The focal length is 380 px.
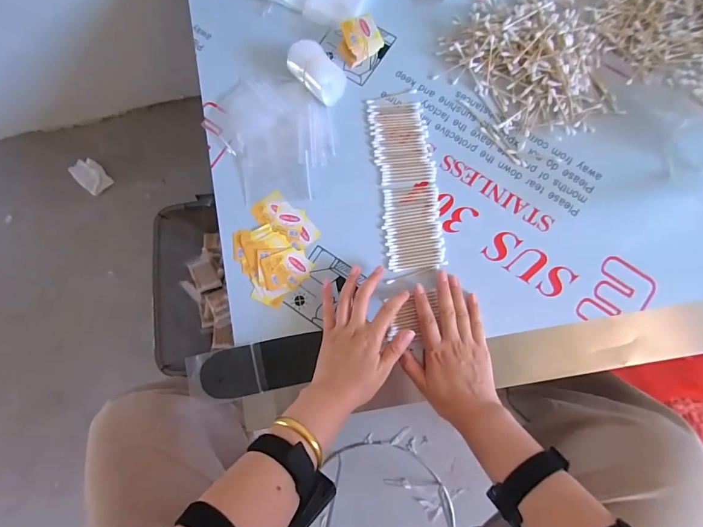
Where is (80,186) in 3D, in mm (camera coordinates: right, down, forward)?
(-750, -213, 1048)

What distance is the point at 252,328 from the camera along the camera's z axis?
0.507 meters

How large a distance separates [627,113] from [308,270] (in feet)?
1.546

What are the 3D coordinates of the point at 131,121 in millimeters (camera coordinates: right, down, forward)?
(-627, -405, 1075)

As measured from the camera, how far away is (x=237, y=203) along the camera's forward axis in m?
0.530

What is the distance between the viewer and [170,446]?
488mm

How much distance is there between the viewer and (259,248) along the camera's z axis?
0.513m

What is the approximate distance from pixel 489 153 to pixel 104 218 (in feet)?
3.335

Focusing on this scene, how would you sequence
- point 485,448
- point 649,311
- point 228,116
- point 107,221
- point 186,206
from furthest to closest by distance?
point 107,221, point 186,206, point 228,116, point 649,311, point 485,448

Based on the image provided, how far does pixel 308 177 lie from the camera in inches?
20.46

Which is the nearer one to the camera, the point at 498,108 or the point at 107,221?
the point at 498,108

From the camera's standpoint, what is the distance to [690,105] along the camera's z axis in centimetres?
47.6

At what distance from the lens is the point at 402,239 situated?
501 millimetres

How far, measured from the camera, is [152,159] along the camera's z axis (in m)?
1.074

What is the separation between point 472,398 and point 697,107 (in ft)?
1.536

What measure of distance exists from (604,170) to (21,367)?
64.02 inches

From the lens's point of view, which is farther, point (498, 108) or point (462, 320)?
point (498, 108)

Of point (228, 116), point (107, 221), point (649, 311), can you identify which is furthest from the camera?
point (107, 221)

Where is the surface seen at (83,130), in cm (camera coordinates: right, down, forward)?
(-75.3, -37.3, 106.0)

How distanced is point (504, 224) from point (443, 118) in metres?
0.169

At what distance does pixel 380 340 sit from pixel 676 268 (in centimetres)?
38.6

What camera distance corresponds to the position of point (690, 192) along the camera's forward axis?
467 mm

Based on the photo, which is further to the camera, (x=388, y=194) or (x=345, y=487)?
(x=345, y=487)
